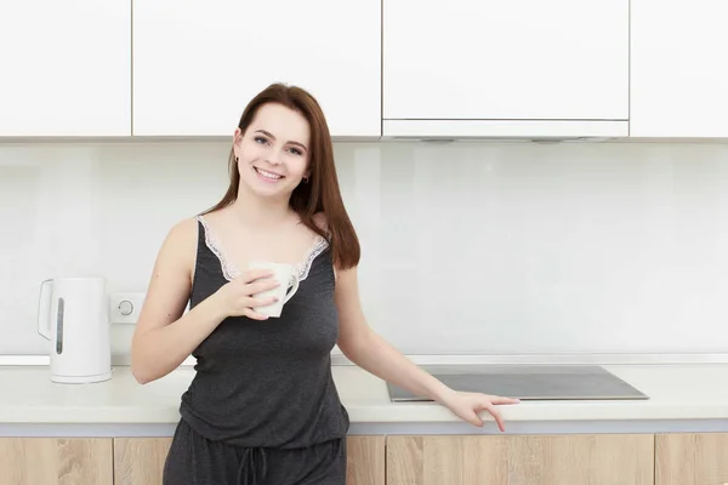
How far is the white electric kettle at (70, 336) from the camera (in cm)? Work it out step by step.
Edge pixels: (74, 277), (74, 383)
True size ≈ 26.0 cm
Size in pixels = 383 - 277 = 106 px
Focal length ≈ 850 px
Distance = focal length * true size / size in pixels = 850 * 26.0 / 106 = 208.5 cm
